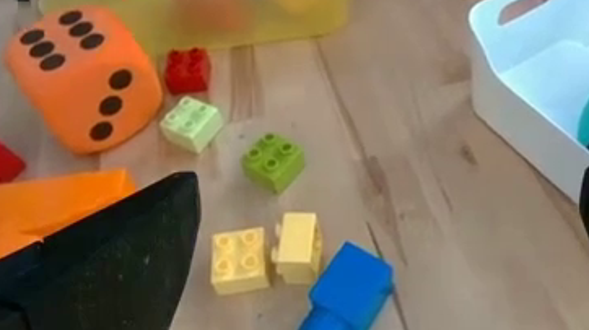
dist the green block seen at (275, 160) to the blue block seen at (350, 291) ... 11.0 cm
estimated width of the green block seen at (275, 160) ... 3.6 cm
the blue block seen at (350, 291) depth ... 28.4 cm
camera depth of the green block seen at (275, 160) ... 35.9 cm
